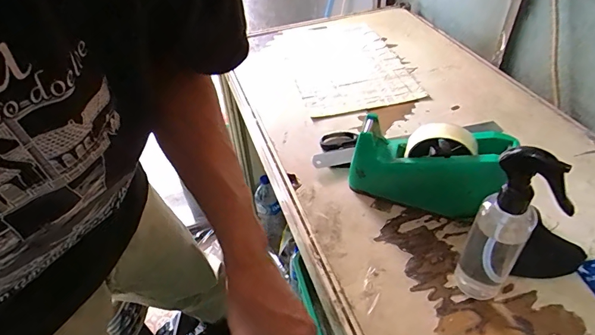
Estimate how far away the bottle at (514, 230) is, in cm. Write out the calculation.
Endpoints: (547, 150), (485, 299)
Actual span ≈ 15.8 cm
Apparent span = sqrt((547 - 485)^2 + (299 - 150)^2) = 161 px
Focal length ≈ 390 px
Distance = focal length * actual span / apparent span = 390 * 15.8 / 161 = 38.3 cm
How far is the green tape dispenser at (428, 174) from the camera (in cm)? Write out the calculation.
Endpoints: (352, 157), (506, 178)
Actual span ≈ 20.5 cm
Apparent span = sqrt((506 - 352)^2 + (178 - 157)^2) = 155 px
Distance = focal length * actual span / apparent span = 390 * 20.5 / 155 = 51.6 cm
